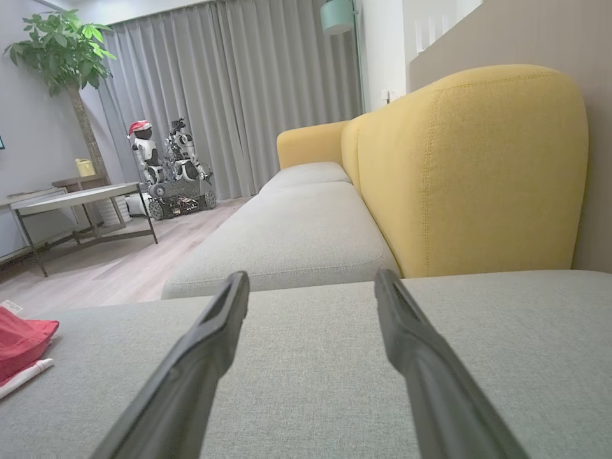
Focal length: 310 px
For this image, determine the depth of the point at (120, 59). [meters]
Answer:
3.619 m
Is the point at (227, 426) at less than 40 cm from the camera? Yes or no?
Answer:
Yes
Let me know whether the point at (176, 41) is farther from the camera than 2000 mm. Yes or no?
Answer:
Yes
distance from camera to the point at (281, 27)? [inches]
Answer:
137.1 in
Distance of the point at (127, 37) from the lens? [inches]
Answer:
140.2 in
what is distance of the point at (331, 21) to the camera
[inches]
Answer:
115.8 in
